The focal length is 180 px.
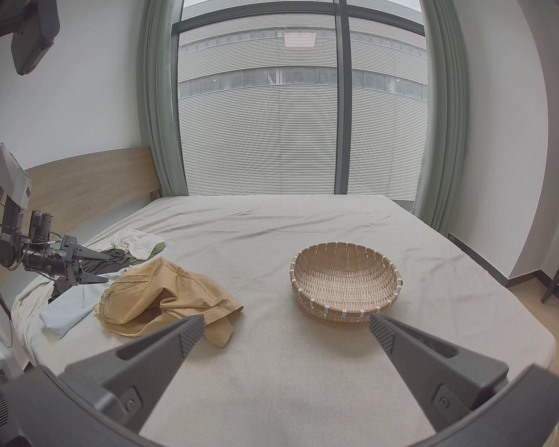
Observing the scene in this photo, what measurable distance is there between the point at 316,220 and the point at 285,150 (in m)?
0.801

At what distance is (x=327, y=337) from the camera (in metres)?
0.313

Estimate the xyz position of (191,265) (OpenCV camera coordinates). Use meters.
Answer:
(-0.301, 0.142, 0.564)

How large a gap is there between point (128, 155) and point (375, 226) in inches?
68.31

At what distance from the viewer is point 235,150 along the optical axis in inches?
56.27

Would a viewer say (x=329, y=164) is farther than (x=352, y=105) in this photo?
Yes

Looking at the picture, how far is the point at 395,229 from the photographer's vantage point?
2.499ft

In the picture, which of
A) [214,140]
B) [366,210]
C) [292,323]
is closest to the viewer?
[292,323]

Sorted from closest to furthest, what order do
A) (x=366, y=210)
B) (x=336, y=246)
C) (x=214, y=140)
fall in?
1. (x=336, y=246)
2. (x=366, y=210)
3. (x=214, y=140)

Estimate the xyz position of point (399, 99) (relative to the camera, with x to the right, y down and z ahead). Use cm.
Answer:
(93.9, -99.0, 105.5)

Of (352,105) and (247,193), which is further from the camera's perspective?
(247,193)

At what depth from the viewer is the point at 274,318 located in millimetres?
370

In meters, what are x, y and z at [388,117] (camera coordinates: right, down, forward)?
(0.842, -0.837, 1.130)

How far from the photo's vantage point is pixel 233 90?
1241mm

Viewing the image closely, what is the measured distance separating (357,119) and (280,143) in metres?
0.646

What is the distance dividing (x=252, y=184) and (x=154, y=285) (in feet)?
4.205

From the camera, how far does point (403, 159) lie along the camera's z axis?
1.231m

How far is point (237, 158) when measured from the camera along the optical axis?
145.4 centimetres

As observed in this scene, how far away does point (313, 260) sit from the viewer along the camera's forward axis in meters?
0.510

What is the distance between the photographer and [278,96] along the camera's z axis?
1249mm

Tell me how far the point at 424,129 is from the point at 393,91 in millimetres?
409

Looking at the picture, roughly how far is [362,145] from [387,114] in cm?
33.4

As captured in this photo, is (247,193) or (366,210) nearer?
(366,210)
